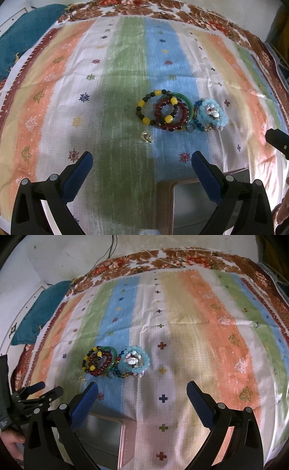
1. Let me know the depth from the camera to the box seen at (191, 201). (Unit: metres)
About 0.109 m.
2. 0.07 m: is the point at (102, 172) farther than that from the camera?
Yep.
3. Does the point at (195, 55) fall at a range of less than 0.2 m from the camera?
Nope.
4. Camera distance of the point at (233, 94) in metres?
About 0.272 m.
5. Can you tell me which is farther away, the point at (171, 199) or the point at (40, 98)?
The point at (40, 98).
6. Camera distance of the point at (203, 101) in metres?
About 0.243 m.
